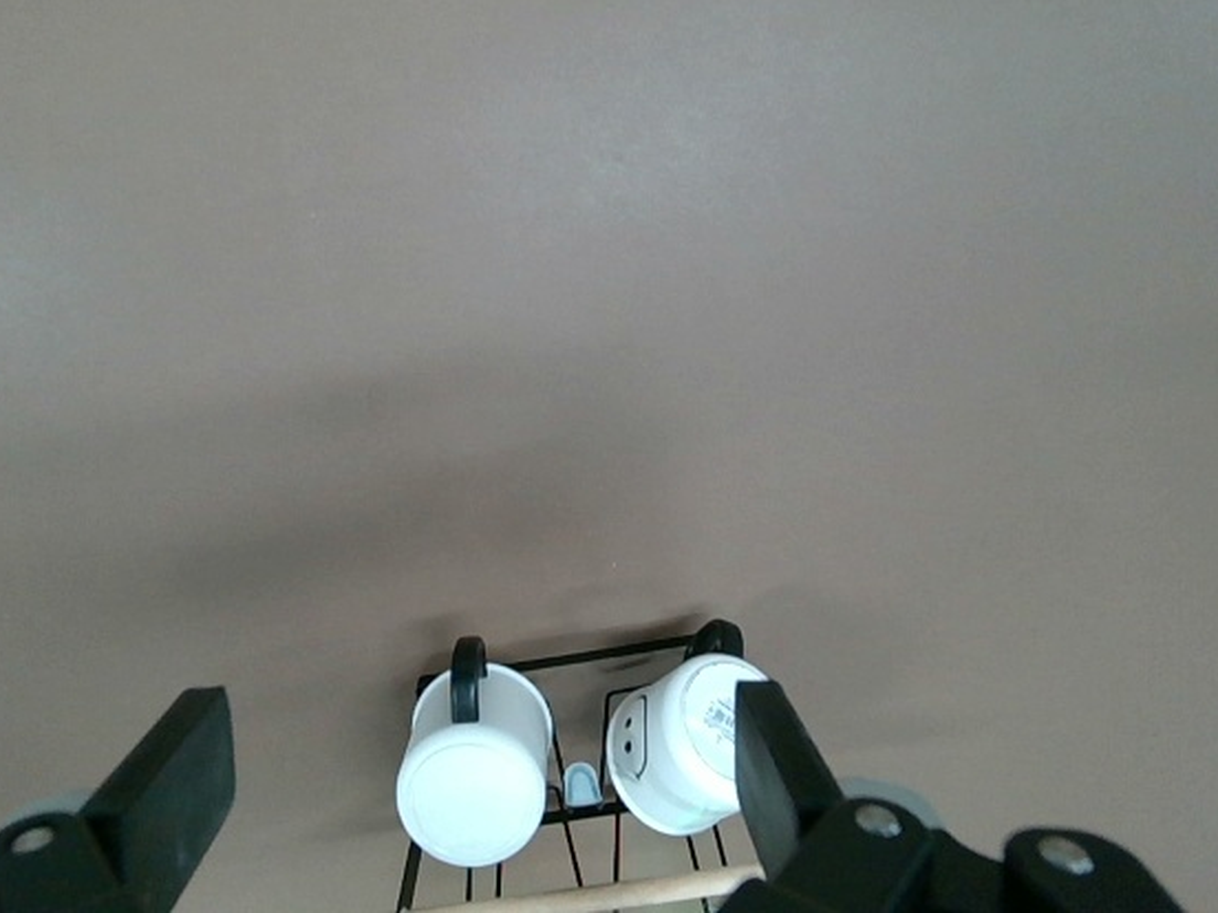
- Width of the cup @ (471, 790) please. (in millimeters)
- 81 millimeters
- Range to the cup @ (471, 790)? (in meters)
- 0.486 meters
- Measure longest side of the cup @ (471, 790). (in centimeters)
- 11.9 centimeters
